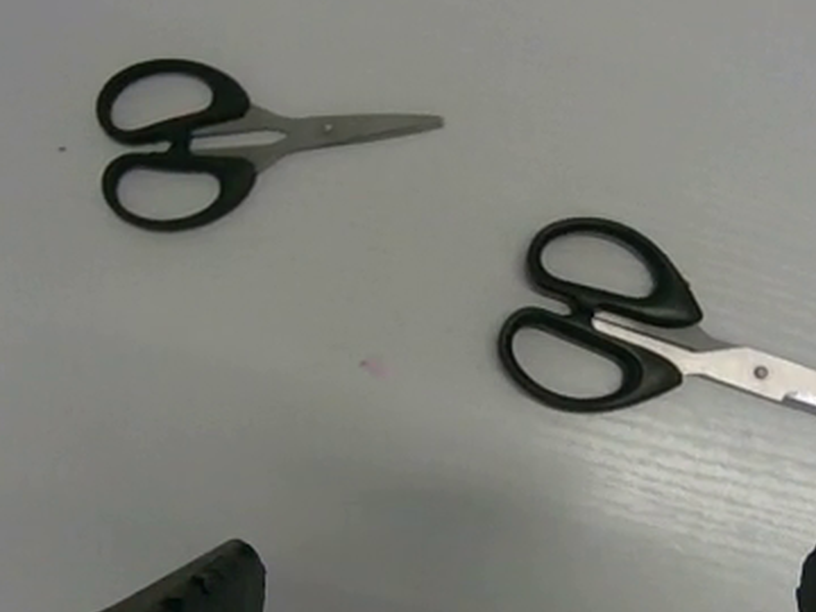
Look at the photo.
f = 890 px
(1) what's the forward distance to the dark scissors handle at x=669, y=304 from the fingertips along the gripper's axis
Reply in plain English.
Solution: In the gripper's forward direction, the gap from the tips to the dark scissors handle at x=669, y=304 measures 14.3 centimeters.
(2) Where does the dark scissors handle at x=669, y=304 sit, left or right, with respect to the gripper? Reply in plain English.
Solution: Relative to the end effector, the dark scissors handle at x=669, y=304 falls on the right.
